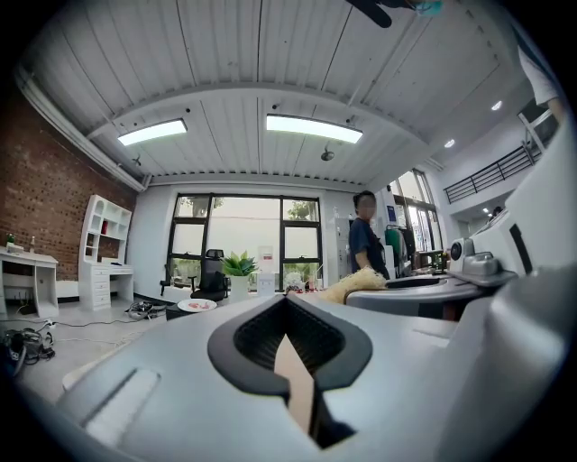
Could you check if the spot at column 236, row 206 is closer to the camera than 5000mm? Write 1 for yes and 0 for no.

1

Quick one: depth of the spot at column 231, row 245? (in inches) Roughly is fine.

113in

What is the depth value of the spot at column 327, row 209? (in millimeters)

3077mm

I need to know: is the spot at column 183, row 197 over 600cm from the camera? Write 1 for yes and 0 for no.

0

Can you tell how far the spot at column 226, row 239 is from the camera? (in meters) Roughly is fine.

2.88m

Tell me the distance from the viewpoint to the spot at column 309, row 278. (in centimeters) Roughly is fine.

280cm

